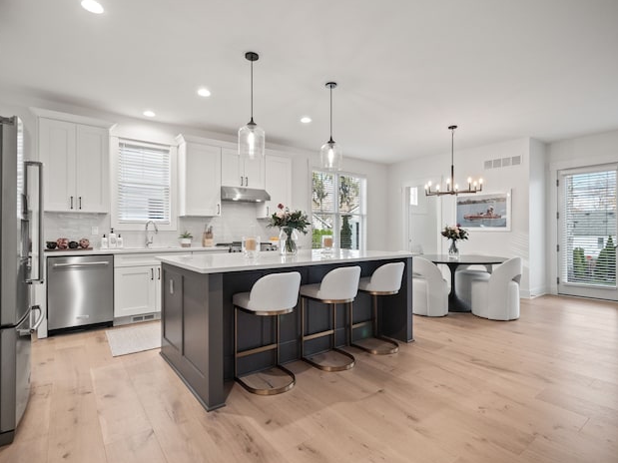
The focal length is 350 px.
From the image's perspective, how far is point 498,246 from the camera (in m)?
6.39

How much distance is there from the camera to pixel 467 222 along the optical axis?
269 inches

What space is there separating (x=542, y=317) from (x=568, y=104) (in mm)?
2862

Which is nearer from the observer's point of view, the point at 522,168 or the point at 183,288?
the point at 183,288

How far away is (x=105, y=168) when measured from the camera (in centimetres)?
461

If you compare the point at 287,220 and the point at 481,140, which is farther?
the point at 481,140

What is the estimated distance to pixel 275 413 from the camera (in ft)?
7.46

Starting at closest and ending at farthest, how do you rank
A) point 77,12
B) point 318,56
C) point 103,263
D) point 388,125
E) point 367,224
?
1. point 77,12
2. point 318,56
3. point 103,263
4. point 388,125
5. point 367,224

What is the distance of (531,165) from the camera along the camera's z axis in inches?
238

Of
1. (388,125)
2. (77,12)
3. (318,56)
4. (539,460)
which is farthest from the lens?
(388,125)

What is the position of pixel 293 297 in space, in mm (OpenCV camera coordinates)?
(-122, 510, 2659)

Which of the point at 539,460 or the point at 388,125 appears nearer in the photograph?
the point at 539,460

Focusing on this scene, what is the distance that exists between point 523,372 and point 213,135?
17.2 ft

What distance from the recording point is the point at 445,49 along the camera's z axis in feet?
10.4

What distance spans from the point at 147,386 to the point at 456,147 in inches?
256

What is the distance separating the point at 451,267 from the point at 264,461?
13.3 feet

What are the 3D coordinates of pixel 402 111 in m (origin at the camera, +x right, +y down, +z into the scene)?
(1.30, -1.66, 4.80)

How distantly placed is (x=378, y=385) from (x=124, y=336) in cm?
294

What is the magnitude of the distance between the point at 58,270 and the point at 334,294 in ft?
10.6

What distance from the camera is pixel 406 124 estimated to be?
17.7ft

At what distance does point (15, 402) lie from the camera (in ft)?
6.60

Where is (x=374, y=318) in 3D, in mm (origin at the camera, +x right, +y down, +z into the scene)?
(735, 976, 3855)

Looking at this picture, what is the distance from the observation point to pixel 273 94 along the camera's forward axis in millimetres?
4184
